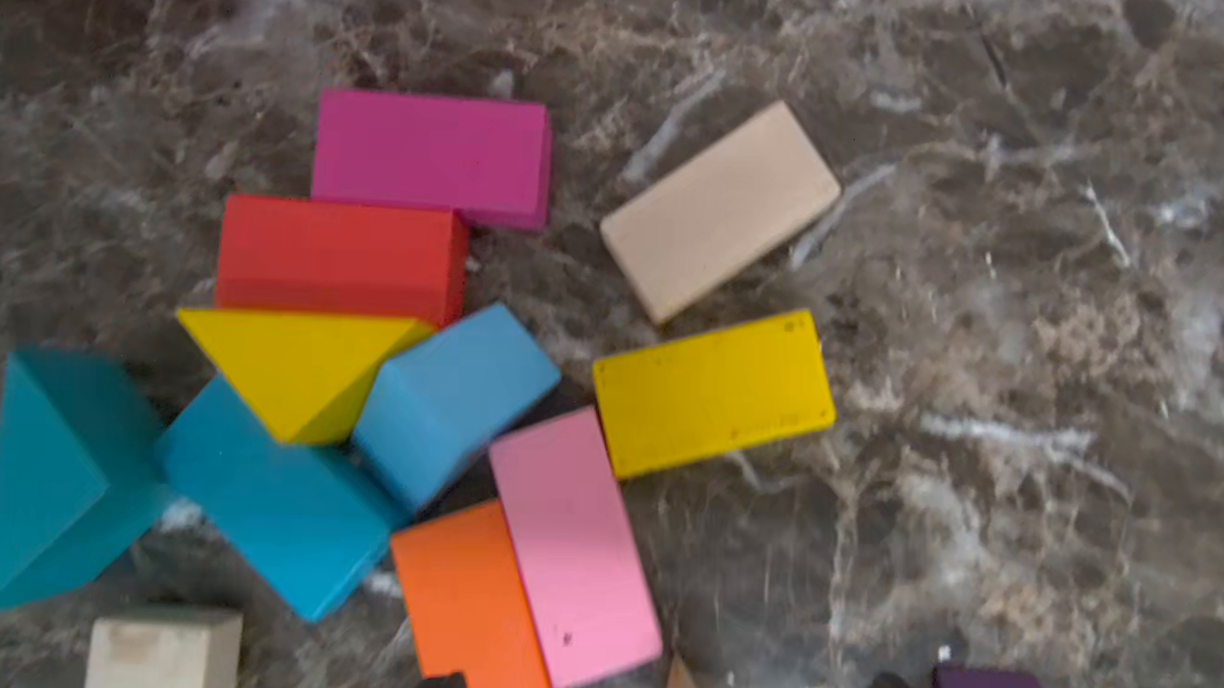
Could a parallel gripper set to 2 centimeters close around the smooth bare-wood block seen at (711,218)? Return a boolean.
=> False
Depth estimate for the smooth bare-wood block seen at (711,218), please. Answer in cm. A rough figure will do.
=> 16 centimeters
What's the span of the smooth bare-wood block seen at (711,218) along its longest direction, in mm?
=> 60 millimeters
